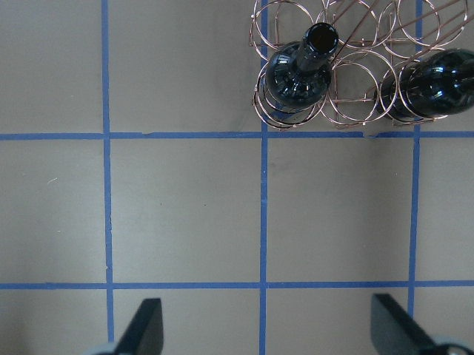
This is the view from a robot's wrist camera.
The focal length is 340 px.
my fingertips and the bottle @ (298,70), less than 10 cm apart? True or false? False
